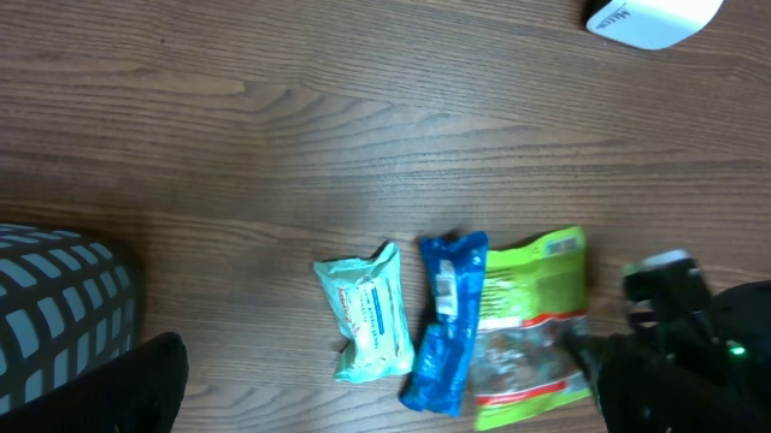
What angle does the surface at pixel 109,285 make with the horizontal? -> 83 deg.
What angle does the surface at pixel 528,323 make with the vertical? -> 83 deg.
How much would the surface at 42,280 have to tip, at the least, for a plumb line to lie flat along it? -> 8 deg.
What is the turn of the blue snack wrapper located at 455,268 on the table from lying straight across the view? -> 83 deg.
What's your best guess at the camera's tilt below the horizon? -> 79 deg.
